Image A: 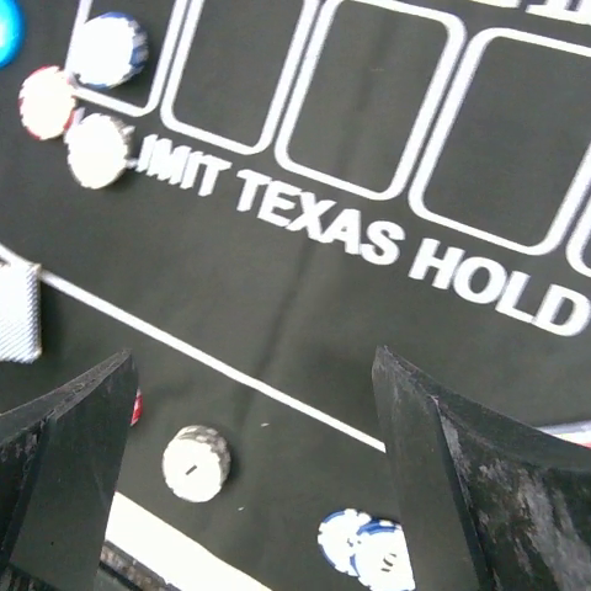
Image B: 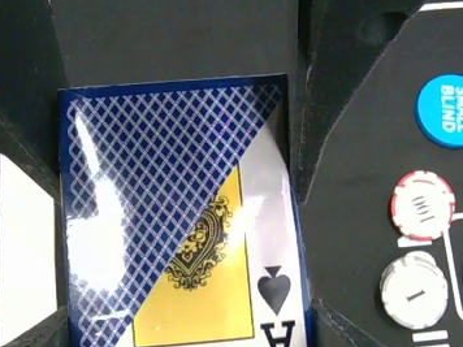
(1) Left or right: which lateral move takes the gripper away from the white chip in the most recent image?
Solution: left
